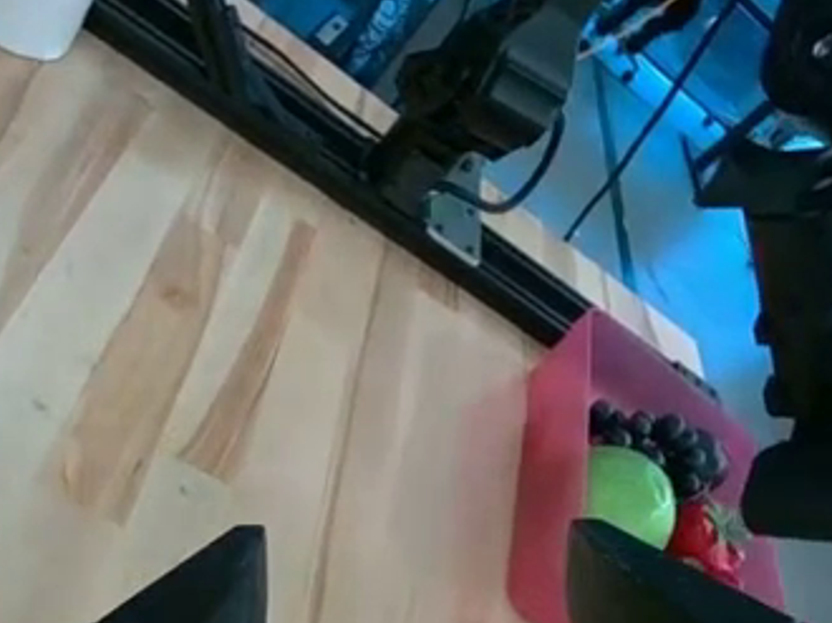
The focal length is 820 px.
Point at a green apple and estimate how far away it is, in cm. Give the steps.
Pixel: (631, 500)
Endpoints: (588, 473), (675, 513)
Size in pixels = √((675 − 588)² + (513 − 473)²) = 96 px
Real size ≈ 5.7 cm
Distance from the camera = focal length × real size ÷ size in pixels = 820 × 5.7 ÷ 96 = 48.7 cm
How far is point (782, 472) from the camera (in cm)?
37.5
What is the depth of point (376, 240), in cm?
61.0
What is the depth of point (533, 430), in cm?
57.7
